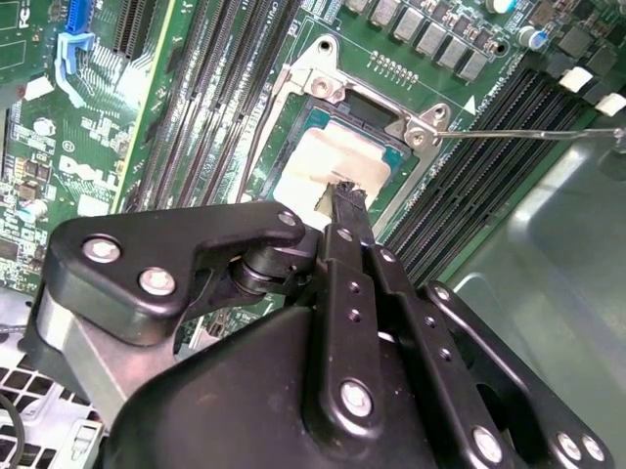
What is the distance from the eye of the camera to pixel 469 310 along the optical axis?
0.118m

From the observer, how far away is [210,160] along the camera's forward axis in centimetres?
17.3

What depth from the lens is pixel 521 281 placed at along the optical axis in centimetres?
17.6

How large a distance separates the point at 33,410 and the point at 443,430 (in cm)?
26.1

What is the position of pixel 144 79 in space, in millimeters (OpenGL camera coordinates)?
(-68, 62, -155)

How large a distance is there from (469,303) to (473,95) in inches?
4.06

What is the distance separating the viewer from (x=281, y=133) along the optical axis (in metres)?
0.168

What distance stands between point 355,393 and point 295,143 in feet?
0.403

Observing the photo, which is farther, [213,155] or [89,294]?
[213,155]

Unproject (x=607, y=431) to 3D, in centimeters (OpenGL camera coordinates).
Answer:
(9.5, -6.4, -12.3)

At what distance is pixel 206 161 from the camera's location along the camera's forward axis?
17.3 centimetres

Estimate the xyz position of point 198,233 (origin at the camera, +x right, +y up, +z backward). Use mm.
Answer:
(-26, 0, -89)

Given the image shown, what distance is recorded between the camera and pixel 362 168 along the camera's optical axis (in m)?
0.170

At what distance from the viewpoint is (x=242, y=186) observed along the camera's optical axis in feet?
0.591

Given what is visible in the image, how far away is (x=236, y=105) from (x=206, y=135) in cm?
1.9

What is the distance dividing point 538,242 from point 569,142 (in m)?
0.048

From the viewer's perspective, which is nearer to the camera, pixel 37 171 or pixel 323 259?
pixel 323 259

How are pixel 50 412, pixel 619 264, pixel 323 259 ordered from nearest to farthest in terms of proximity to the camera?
pixel 323 259 → pixel 619 264 → pixel 50 412

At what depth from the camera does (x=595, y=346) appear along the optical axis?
0.137m

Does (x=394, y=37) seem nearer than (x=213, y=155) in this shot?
Yes

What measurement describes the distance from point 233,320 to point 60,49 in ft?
0.521

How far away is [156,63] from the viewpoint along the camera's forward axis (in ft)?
0.402

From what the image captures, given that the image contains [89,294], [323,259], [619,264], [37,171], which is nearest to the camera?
[89,294]
